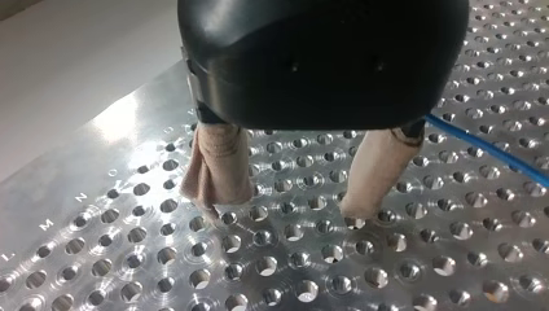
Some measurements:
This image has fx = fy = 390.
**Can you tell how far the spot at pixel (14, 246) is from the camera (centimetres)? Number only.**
18

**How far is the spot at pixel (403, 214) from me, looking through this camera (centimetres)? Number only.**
18

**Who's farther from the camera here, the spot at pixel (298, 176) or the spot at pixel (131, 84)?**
spot at pixel (131, 84)

